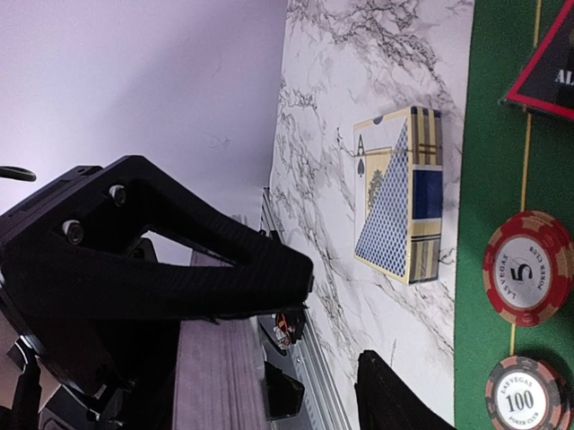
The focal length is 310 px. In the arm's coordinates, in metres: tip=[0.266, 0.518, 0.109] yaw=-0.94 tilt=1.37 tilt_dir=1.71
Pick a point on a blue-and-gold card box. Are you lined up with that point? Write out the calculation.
Blue-and-gold card box: pixel (399, 206)
Going straight down, the gripper lands at: (283, 369)
Offset right in the image ≈ -0.042 m, ignoring height (the point only appears right of the landing spot because of the viewpoint)
Offset up in the image ≈ 0.056 m
Image right, in the arm's axes = (cos(yaw), sin(yaw)) = (cos(-0.94), sin(-0.94)) = (0.590, -0.808)
Image up, in the arm's axes = (-sin(yaw), cos(yaw)) = (0.808, 0.590)
Move = offset right · image right + offset up · image up = -0.042 · (0.590, -0.808) + 0.056 · (0.808, 0.590) = (0.020, 0.067) m
Goal = tip + move = (0.266, 0.518) + (0.020, 0.067) = (0.286, 0.585) m
Distance to move = √(0.020² + 0.067²) = 0.070 m
Lined up (within 0.02 m)? 0.070 ≥ 0.02, so no
